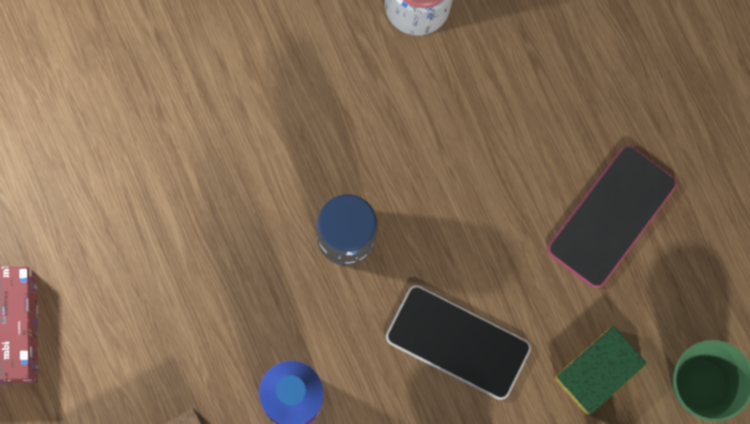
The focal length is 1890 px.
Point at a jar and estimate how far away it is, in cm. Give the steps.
Pixel: (347, 230)
Opposite edges: (317, 230), (377, 230)
Span in the image = 377 - 317 = 60 px
Actual span ≈ 6.4 cm
Distance = focal length * actual span / span in the image = 1890 * 6.4 / 60 = 201.6 cm
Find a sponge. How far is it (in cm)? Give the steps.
Pixel: (600, 370)
Opposite edges: (571, 397), (630, 344)
Span in the image = sqrt((630 - 571)^2 + (397 - 344)^2) = 79 px
Actual span ≈ 8.9 cm
Distance = focal length * actual span / span in the image = 1890 * 8.9 / 79 = 212.9 cm
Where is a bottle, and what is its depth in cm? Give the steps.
Pixel: (291, 393)
Opposite edges: (259, 392), (323, 392)
Span in the image = 323 - 259 = 64 px
Actual span ≈ 6.7 cm
Distance = focal length * actual span / span in the image = 1890 * 6.7 / 64 = 197.9 cm
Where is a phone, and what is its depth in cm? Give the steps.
Pixel: (458, 342)
Opposite edges: (398, 312), (519, 373)
Span in the image = sqrt((519 - 398)^2 + (373 - 312)^2) = 136 px
Actual span ≈ 15.1 cm
Distance = focal length * actual span / span in the image = 1890 * 15.1 / 136 = 209.8 cm
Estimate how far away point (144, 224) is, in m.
2.118
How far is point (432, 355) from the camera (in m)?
2.098
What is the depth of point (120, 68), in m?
2.144
